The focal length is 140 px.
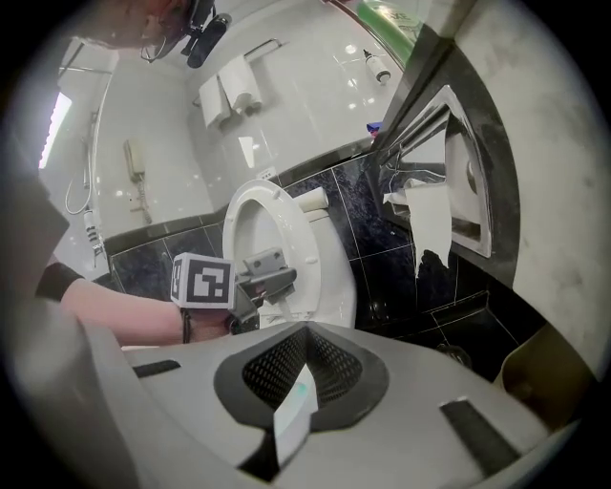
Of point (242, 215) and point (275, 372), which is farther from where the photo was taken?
point (242, 215)

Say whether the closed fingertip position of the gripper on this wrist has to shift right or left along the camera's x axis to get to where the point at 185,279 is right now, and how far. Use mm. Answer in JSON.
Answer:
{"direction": "left", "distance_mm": 131}

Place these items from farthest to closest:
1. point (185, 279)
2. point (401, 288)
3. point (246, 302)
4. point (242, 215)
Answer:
point (401, 288) → point (242, 215) → point (246, 302) → point (185, 279)

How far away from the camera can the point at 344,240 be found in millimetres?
608

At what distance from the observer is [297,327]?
9.9cm

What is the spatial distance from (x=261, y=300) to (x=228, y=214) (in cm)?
37.6

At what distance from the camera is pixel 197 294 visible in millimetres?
141

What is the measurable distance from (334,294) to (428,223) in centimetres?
36.6

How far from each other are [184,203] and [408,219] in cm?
90.5

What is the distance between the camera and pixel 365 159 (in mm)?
489

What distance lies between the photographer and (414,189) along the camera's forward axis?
160mm

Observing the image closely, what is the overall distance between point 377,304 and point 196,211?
1.052m

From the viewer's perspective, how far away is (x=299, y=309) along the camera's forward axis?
15.27 inches

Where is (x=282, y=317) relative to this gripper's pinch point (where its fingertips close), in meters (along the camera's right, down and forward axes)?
(-0.074, 0.178, 0.339)

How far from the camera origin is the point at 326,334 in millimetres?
86

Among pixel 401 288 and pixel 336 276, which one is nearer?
pixel 336 276

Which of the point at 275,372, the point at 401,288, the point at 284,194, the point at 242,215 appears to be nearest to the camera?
the point at 275,372

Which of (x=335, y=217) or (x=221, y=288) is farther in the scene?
(x=335, y=217)

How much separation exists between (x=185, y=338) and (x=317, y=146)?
0.681 metres

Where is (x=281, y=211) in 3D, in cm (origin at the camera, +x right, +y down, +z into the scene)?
(-6.9, -9.8, 38.3)

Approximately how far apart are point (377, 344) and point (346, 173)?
0.587 metres

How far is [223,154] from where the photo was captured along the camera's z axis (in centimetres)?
62.6

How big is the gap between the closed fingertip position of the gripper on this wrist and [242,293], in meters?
0.118

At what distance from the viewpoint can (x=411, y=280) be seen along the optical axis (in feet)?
1.883

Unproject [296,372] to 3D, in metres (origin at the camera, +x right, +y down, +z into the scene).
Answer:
(-0.007, 0.092, 0.087)

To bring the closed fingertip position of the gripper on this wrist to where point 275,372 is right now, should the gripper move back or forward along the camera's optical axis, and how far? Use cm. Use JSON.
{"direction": "back", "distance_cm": 3.8}

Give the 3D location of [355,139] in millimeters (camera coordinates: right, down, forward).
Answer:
(192, -421, 472)
